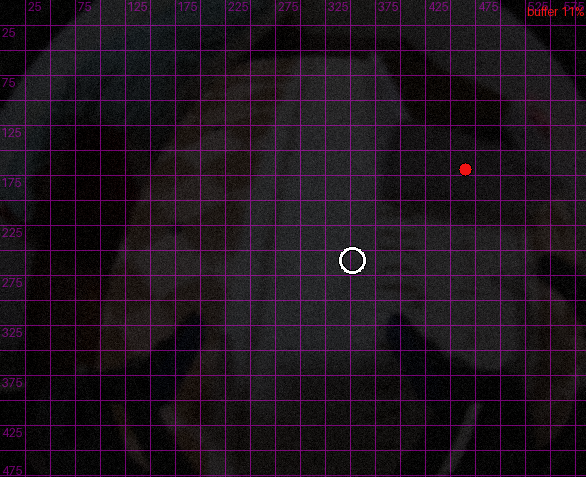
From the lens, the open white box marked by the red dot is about eleven centimetres away.
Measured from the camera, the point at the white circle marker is fourteen centimetres away.
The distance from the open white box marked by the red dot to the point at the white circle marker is ten centimetres.
